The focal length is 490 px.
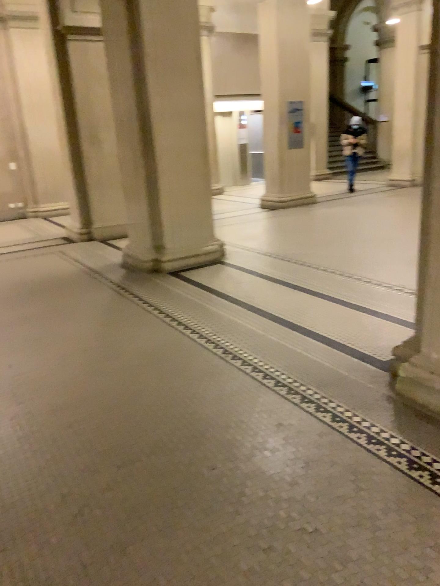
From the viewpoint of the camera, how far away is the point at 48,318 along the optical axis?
4.50 m

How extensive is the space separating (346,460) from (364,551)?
1.75ft

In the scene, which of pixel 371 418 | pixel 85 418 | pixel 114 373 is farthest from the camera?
pixel 114 373

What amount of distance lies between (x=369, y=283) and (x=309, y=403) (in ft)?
7.42

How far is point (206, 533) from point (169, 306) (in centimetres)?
282

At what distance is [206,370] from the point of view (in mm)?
3326

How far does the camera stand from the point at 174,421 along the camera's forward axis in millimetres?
2746

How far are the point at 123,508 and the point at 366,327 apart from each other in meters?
2.40

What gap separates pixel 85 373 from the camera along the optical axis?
3396mm

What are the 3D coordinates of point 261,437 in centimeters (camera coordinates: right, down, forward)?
(22, 79, 255)

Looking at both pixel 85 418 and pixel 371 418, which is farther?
pixel 85 418

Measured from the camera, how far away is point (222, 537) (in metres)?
1.92

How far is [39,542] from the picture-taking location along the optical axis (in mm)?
1958

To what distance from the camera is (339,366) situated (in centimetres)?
326

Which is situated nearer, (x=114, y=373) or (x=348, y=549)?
(x=348, y=549)

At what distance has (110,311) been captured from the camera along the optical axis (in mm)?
4594

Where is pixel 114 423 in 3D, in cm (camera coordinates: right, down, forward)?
(-59, 77, 276)

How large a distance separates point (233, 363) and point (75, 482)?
140 cm

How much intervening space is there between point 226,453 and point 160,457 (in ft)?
1.08

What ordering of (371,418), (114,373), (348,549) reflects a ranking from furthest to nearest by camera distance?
(114,373) → (371,418) → (348,549)

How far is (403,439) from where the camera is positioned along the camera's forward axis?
7.99ft

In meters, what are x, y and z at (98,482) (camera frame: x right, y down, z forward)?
(-0.56, 0.91, 2.28)

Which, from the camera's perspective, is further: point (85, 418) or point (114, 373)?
point (114, 373)
